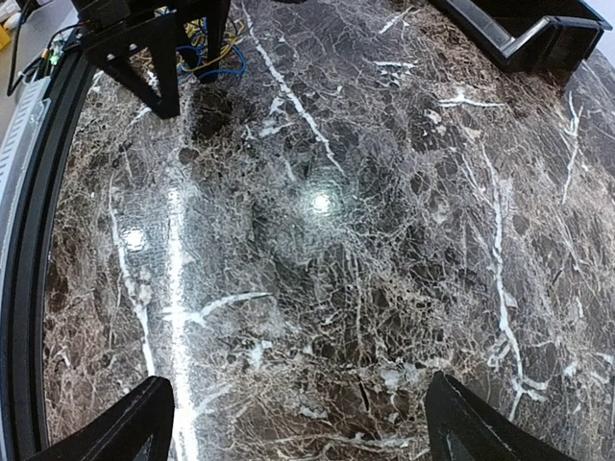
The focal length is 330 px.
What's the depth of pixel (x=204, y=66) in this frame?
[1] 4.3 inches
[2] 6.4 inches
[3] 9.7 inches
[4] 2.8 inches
3

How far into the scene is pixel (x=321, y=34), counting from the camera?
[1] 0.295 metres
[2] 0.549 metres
1

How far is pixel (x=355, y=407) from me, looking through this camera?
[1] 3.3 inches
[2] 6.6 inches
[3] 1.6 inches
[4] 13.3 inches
2

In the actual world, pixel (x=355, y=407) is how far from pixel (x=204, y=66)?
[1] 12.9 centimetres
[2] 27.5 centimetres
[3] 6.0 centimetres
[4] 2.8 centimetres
2

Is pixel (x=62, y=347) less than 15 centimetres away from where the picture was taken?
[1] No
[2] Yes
1

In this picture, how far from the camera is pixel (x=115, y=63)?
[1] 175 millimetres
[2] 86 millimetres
1

